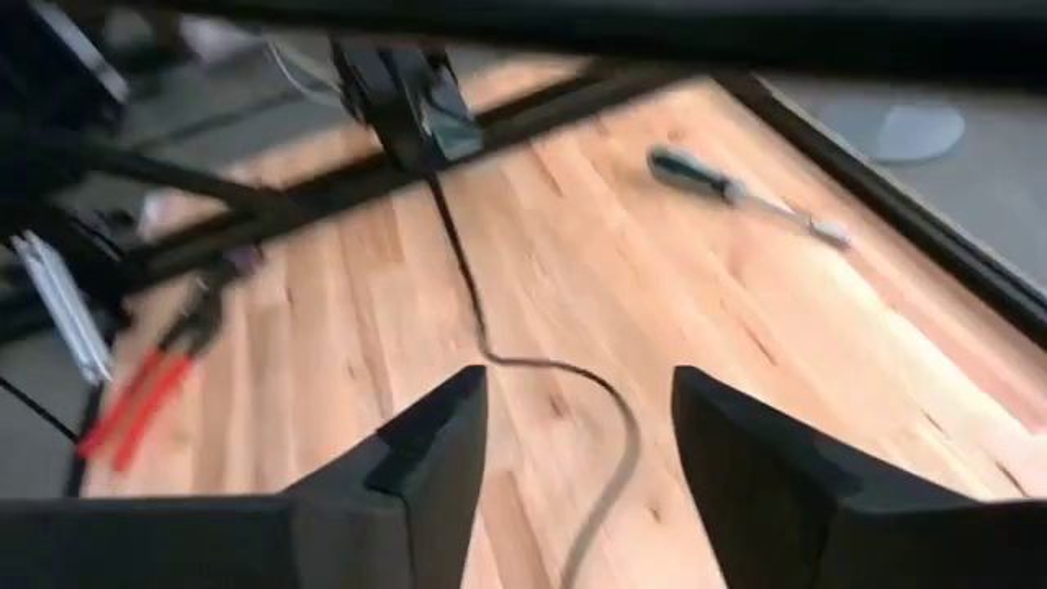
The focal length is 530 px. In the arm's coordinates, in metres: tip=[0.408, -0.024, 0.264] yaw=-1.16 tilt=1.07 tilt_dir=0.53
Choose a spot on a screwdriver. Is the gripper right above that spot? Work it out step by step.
Screwdriver: pixel (736, 188)
Going straight down, the gripper lands: below the image
Error right in the image ≈ 0.130 m
Error up in the image ≈ 0.334 m
Image right, in the arm's axes = (cos(yaw), sin(yaw)) = (cos(-1.16), sin(-1.16)) = (0.399, -0.917)
Image up, in the arm's axes = (-sin(yaw), cos(yaw)) = (0.917, 0.399)
Move = error right × image right + error up × image up = 0.130 × (0.399, -0.917) + 0.334 × (0.917, 0.399) = (0.358, 0.014) m
Goal = tip + move = (0.408, -0.024) + (0.358, 0.014) = (0.766, -0.010) m
Length of the move = √(0.358² + 0.014²) = 0.358 m
Lined up (within 0.02 m)? 0.358 ≥ 0.02, so no
